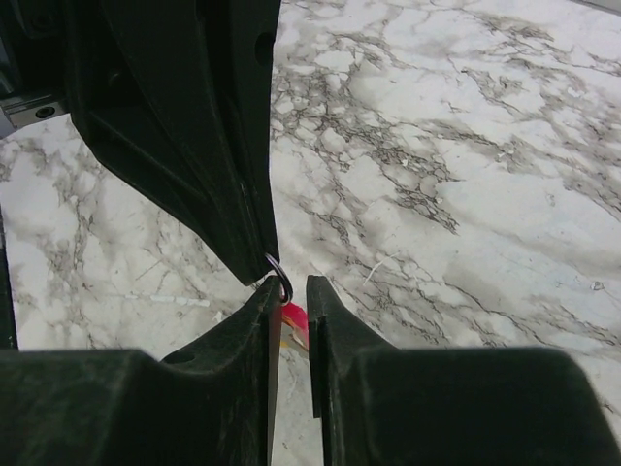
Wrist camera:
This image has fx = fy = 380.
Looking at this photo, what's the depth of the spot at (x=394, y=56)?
Approximately 46.3 centimeters
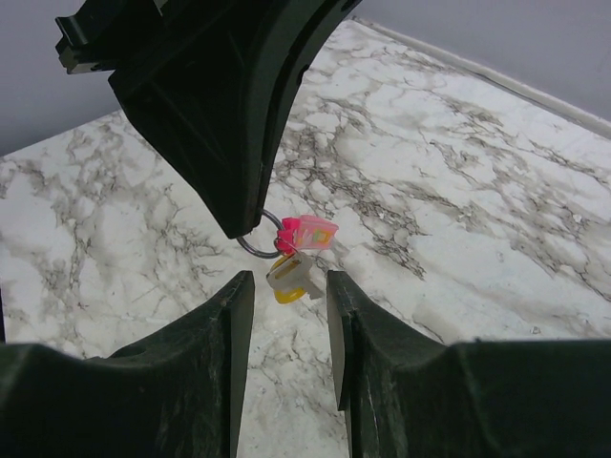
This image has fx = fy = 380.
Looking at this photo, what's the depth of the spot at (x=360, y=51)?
Approximately 68.0 centimeters
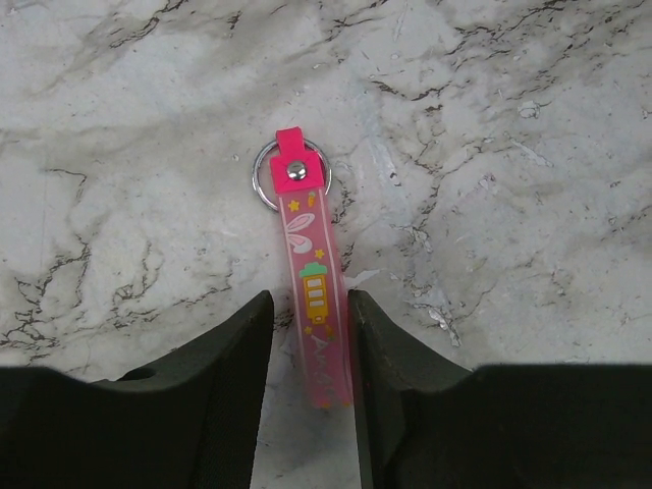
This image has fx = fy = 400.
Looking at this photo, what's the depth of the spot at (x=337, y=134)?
Approximately 15.6 centimeters
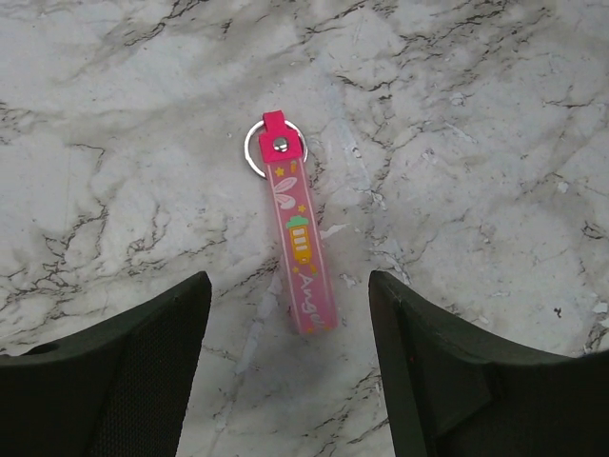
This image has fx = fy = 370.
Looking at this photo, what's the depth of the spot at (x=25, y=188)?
Approximately 16.7 centimeters
